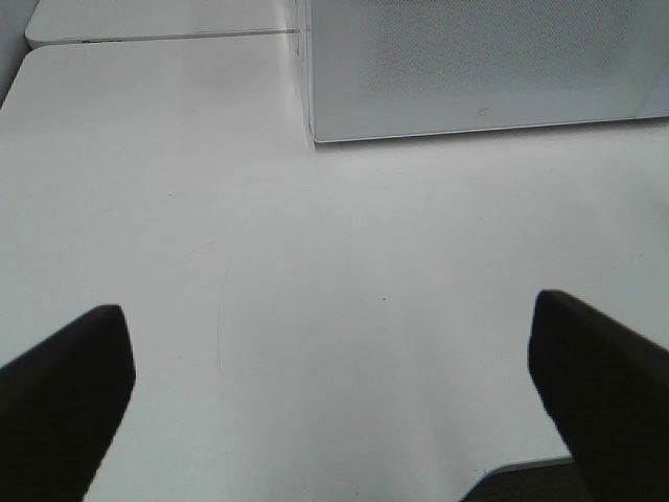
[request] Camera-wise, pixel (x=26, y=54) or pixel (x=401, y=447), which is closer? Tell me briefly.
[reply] Should be pixel (x=401, y=447).
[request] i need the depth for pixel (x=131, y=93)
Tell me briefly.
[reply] 626 mm.
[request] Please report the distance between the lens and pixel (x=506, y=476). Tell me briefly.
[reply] Roughly 348 mm.
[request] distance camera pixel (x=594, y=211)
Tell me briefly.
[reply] The depth is 495 mm.
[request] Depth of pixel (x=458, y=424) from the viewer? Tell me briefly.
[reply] Roughly 364 mm.
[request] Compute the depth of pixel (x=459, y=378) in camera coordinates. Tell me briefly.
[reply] 386 mm or so.
